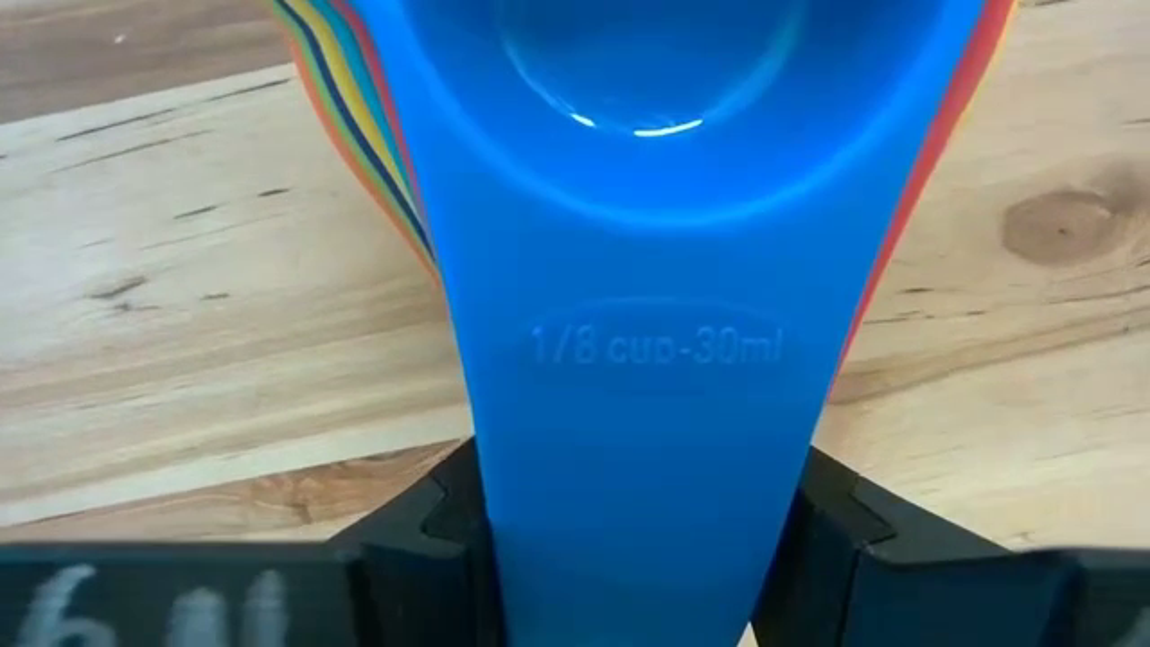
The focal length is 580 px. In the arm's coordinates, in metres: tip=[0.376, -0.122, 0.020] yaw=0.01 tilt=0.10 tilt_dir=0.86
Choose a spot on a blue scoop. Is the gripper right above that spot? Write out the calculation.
Blue scoop: pixel (665, 142)
Going straight down, the gripper lands at: (632, 429)
Gap right in the image ≈ -0.004 m
Gap up in the image ≈ 0.050 m
Image right, in the arm's axes = (cos(yaw), sin(yaw)) = (cos(0.01), sin(0.01)) = (1.000, 0.010)
Image up, in the arm's axes = (-sin(yaw), cos(yaw)) = (-0.010, 1.000)
Move = gap right × image right + gap up × image up = -0.004 × (1.000, 0.010) + 0.050 × (-0.010, 1.000) = (-0.005, 0.050) m
New position = tip + move = (0.376, -0.122) + (-0.005, 0.050) = (0.371, -0.072) m
Distance to move = √((-0.005)² + 0.050²) = 0.050 m
Lined up (within 0.02 m)? 0.050 ≥ 0.02, so no
